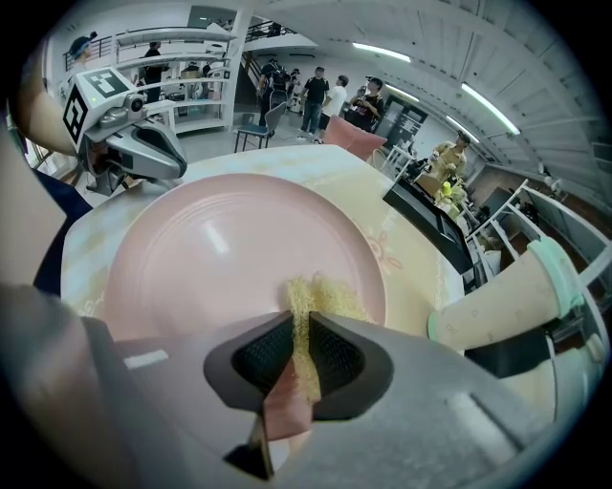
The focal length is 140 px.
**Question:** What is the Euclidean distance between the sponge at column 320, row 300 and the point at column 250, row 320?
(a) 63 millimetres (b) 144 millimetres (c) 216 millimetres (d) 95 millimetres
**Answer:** a

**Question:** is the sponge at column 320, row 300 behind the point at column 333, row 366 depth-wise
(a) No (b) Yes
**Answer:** b

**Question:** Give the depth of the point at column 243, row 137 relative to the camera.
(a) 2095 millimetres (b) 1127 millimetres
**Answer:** a

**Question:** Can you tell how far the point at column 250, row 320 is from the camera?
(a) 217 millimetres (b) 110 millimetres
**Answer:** b

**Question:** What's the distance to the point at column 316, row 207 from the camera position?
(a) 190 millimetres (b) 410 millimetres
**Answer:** a

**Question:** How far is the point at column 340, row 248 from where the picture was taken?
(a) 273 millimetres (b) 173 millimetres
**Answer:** b

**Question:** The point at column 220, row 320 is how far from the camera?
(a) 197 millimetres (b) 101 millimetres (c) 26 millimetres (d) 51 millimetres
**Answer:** b

